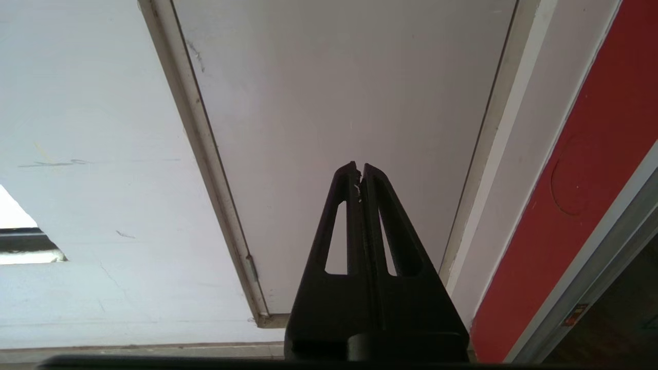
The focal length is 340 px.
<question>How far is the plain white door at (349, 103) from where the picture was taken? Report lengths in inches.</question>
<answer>23.1 inches</answer>
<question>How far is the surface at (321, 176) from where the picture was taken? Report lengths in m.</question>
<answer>0.692 metres</answer>
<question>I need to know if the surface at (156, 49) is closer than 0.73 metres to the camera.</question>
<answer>Yes</answer>
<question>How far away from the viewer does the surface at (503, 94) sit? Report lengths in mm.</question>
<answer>580 millimetres</answer>
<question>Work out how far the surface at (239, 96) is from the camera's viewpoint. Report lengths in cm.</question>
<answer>57.8 centimetres</answer>
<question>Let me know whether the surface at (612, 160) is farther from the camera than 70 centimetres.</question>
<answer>No</answer>
